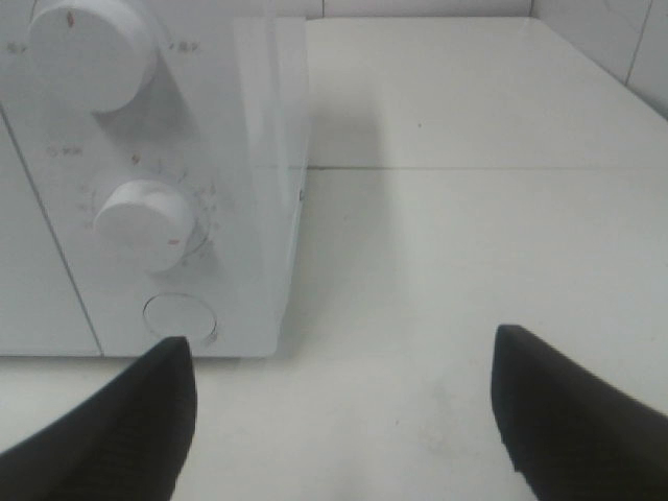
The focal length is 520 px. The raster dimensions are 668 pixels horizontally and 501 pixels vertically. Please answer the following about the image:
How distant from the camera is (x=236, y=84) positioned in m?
0.192

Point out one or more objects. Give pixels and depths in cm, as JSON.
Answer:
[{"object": "flat round button", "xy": [179, 316], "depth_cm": 26.0}]

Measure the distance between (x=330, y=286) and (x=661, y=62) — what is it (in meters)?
0.515

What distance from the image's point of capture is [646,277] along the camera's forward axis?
0.380 m

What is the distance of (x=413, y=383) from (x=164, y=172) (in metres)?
0.171

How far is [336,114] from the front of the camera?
58.2cm

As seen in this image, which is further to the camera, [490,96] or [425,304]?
[490,96]

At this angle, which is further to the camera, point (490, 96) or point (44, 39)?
point (490, 96)

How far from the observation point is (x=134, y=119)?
0.657 ft

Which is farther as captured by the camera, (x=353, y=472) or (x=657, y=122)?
(x=657, y=122)

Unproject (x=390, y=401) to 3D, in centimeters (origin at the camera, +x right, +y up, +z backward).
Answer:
(3.0, -8.9, -27.4)

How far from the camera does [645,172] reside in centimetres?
51.1

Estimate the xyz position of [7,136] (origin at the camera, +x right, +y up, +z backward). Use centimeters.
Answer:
(-12.8, 3.7, -20.7)

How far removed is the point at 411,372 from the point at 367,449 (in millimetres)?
56

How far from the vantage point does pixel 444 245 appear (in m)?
0.398

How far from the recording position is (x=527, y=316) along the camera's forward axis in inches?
13.28

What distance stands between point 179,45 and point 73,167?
2.79 inches

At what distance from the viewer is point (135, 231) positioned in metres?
0.211
